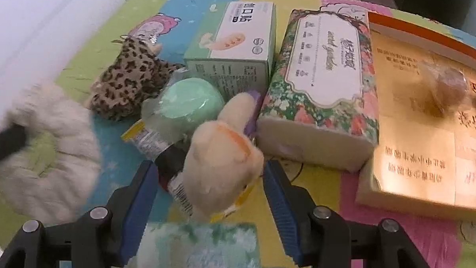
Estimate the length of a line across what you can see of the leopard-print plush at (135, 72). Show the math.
True size ≈ 8.0 cm
Opposite edges: (105, 118), (153, 48)
Apparent size = sqrt((153 - 105)^2 + (118 - 48)^2) = 85 px
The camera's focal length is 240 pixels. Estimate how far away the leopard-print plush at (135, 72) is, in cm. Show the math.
Depth = focal length * true size / apparent size = 240 * 8.0 / 85 = 22.6 cm
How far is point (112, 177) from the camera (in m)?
0.20
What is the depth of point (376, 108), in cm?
14.4
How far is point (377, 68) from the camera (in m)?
0.23
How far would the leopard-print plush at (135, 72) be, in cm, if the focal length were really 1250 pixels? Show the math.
Depth = focal length * true size / apparent size = 1250 * 8.0 / 85 = 117.6 cm
